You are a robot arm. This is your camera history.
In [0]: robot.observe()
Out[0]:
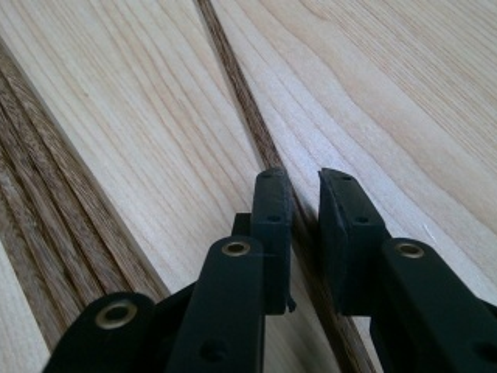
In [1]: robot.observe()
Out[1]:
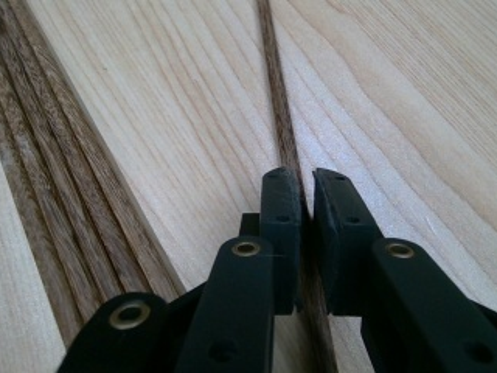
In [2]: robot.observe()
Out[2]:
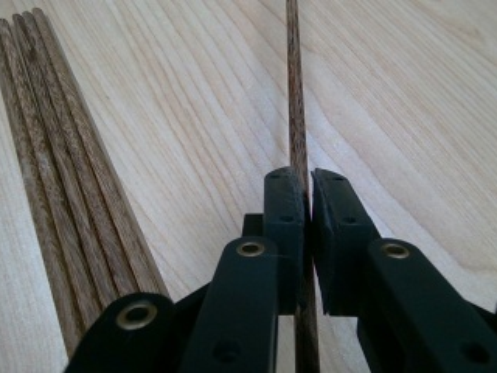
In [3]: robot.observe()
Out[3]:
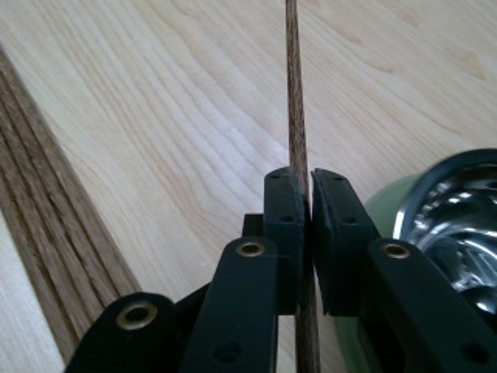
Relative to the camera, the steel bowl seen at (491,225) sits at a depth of 16.4 cm.
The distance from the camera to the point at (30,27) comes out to 22.2 cm.
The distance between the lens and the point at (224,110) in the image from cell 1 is 12.9 cm.
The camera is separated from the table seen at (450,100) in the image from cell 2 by 16.4 cm.
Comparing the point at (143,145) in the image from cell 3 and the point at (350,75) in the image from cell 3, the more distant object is the point at (350,75) in the image from cell 3.
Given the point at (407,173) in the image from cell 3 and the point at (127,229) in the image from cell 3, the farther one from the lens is the point at (407,173) in the image from cell 3.
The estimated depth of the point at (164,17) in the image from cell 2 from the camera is 18.2 cm.
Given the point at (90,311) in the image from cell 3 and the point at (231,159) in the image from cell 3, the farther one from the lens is the point at (231,159) in the image from cell 3.
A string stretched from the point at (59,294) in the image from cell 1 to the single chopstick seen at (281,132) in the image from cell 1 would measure 8.9 cm.
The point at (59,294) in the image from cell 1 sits 10.6 cm from the camera.
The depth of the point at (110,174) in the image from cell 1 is 12.0 cm.
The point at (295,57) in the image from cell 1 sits 13.8 cm from the camera.
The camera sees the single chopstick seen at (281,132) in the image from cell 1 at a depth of 12.4 cm.
